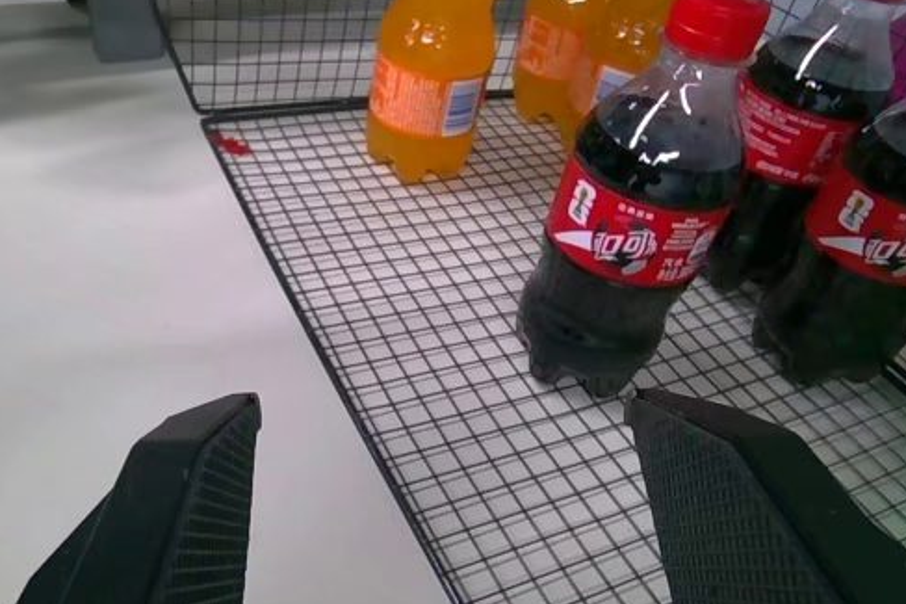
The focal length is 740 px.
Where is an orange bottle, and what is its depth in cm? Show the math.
Location: (433, 62)
Endpoints: (380, 43), (491, 63)
Size in the image = sqrt((491 - 380)^2 + (63 - 43)^2) = 113 px
Physical size: about 5.9 cm
Depth = focal length * physical size / size in the image = 740 * 5.9 / 113 = 38.6 cm
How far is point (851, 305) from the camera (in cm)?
30.8
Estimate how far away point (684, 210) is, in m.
0.254
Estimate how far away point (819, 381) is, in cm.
34.3
